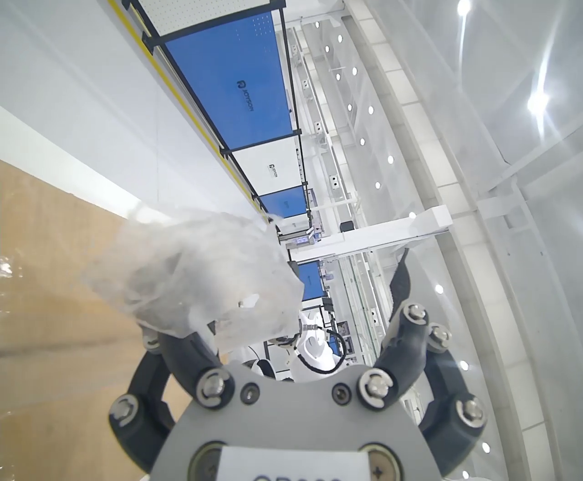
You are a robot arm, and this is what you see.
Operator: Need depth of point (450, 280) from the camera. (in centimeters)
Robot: I'd say 533.8 centimeters.
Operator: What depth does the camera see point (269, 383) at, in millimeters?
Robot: I'd estimate 61 millimeters.
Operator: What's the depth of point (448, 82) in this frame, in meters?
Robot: Close to 4.504 meters.
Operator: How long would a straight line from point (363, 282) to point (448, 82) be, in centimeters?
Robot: That's roughly 581.7 centimeters.
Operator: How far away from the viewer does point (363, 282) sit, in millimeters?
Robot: I'd say 7443 millimeters.
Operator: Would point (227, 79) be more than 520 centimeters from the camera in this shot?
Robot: no
